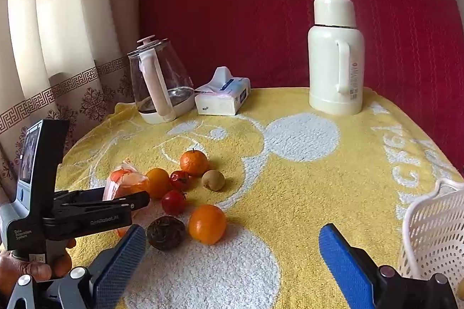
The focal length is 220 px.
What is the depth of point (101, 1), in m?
0.627
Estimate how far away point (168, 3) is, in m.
0.862
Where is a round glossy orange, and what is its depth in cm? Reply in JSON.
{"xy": [208, 222], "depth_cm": 20.6}
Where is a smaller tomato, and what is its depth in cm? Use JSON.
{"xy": [174, 199], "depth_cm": 25.2}
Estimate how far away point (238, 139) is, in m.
0.367
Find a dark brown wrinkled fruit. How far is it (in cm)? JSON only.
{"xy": [166, 231], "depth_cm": 21.1}
